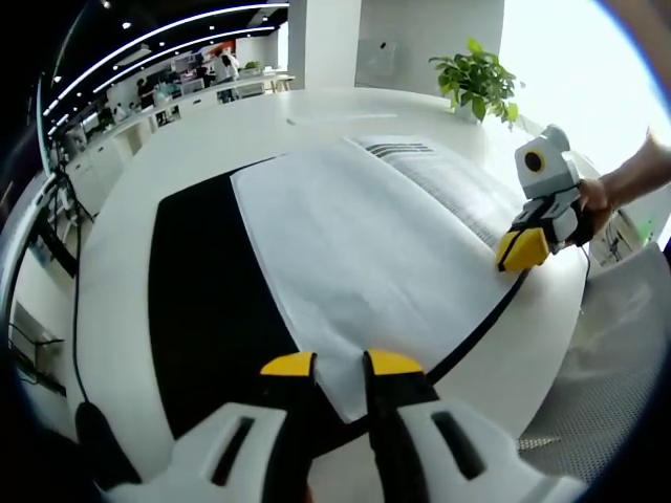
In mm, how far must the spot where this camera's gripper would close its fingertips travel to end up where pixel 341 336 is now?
17

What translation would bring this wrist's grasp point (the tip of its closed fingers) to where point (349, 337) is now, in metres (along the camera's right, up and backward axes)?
(0.003, 0.004, -0.015)

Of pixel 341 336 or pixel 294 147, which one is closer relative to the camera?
pixel 341 336

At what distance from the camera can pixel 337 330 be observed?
134 mm

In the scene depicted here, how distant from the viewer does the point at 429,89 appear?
208.3 centimetres

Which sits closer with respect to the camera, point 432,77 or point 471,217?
point 471,217

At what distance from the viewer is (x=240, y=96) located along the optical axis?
303.1 centimetres

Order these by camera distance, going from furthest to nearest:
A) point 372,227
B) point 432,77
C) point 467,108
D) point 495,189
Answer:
point 432,77
point 467,108
point 495,189
point 372,227

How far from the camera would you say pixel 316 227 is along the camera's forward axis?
0.193 metres

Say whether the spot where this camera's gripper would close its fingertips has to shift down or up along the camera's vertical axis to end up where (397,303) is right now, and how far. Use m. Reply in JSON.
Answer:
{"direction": "up", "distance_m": 0.022}

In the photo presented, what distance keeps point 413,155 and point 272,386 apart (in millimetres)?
325

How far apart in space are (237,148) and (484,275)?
400mm

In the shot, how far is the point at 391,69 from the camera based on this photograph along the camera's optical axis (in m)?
2.296

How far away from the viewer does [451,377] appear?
0.113m

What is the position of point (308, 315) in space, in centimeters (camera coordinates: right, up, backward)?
(-2.0, -4.2, -14.0)

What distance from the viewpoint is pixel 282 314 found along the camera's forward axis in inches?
5.50

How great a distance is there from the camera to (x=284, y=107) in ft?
1.781

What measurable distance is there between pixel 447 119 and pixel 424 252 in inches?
26.10

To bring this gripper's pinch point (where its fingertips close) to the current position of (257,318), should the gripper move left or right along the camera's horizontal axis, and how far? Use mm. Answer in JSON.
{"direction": "left", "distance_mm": 59}

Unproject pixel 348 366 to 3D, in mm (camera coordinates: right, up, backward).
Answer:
(5, -68, -118)

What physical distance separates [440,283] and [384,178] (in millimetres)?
142

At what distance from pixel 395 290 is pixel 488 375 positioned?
97 millimetres

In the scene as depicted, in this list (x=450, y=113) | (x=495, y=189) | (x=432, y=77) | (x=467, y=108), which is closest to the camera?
(x=495, y=189)

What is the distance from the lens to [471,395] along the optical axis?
0.337 feet

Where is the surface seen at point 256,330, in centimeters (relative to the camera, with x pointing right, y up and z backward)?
(-5.4, -5.2, -13.1)

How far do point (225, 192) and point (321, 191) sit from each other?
117mm

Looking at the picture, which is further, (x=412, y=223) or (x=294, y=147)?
(x=294, y=147)
